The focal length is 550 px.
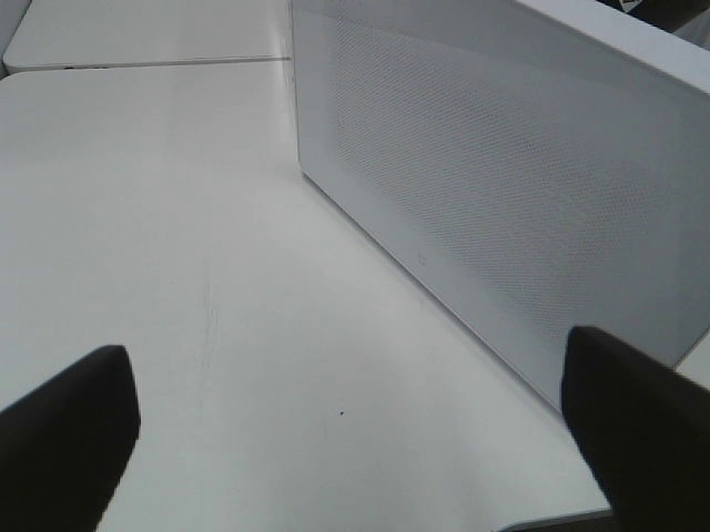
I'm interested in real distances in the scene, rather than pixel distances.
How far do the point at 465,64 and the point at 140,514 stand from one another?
33.1cm

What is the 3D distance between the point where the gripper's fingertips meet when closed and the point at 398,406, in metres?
0.29

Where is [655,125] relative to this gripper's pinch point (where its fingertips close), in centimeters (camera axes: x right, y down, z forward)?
(12.8, -8.1, 11.2)

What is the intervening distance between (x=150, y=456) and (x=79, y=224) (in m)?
0.24

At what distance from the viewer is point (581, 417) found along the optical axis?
11.4 cm

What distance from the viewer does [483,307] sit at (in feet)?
1.31

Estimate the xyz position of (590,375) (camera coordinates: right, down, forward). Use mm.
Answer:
(47, 26, 109)

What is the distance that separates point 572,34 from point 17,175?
526mm

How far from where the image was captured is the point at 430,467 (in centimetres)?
36.3

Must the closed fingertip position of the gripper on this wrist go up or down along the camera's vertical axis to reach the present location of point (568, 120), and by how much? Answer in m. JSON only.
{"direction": "up", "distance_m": 0.091}

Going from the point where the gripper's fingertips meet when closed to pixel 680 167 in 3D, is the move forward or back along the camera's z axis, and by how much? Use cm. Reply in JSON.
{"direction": "forward", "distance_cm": 11.2}

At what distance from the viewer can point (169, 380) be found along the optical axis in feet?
1.31

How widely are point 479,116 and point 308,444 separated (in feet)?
0.79

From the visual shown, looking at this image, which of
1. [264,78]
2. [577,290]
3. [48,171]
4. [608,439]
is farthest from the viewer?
[264,78]

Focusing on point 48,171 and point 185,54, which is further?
point 185,54

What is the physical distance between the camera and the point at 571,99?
26.0 centimetres

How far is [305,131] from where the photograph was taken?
50.2cm

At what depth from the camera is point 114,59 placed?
699mm

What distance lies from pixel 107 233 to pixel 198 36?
0.37 meters

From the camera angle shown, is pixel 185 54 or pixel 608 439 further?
pixel 185 54

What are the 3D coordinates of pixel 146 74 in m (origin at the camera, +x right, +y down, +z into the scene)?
(-0.253, -0.205, 0.678)

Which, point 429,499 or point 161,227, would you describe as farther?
point 161,227

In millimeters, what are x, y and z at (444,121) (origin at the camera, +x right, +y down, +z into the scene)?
(57, -75, 341)

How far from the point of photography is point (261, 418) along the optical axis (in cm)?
38.3

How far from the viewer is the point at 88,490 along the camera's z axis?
10.1 centimetres

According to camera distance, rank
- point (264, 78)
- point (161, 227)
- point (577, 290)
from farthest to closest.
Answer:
point (264, 78)
point (161, 227)
point (577, 290)

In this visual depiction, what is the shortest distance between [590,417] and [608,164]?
0.18 meters
